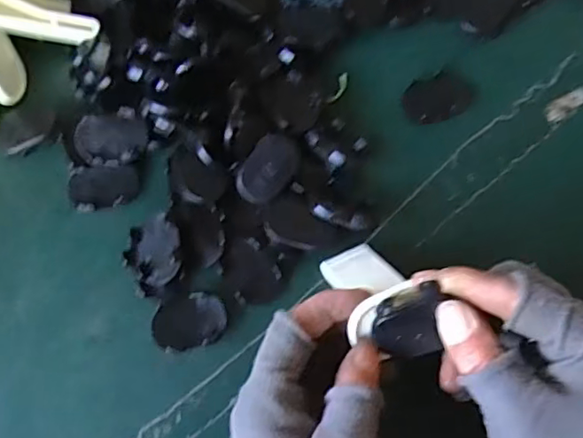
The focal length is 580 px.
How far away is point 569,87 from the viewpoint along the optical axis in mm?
382

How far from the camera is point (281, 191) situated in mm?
354

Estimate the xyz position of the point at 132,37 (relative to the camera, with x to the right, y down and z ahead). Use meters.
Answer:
(-0.102, -0.116, 0.371)

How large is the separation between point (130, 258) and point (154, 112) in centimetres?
8.8

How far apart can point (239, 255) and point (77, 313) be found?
0.102 metres

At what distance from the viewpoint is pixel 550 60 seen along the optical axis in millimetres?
389

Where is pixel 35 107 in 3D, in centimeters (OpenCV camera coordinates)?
(-17.3, -7.5, 39.2)

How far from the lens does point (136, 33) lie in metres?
0.373

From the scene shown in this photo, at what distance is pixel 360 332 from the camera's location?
0.277m

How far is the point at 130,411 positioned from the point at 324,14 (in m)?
0.275

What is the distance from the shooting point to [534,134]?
1.219 feet

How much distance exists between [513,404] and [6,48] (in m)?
0.365

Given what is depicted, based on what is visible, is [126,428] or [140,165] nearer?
[126,428]

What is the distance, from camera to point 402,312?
270 mm

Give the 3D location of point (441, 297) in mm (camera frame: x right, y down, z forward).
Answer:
(69, 36, 266)

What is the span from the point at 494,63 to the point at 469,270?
187 millimetres

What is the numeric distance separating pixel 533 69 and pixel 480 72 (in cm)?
3.6

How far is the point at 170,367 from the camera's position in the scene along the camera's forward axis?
329 mm

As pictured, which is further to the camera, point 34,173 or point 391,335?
point 34,173

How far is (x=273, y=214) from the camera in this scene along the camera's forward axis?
0.349 m

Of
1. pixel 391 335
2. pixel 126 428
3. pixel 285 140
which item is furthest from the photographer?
pixel 285 140

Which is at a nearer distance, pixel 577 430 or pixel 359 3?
pixel 577 430

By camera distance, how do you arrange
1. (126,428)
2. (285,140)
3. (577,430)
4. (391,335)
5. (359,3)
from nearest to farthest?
(577,430), (391,335), (126,428), (285,140), (359,3)
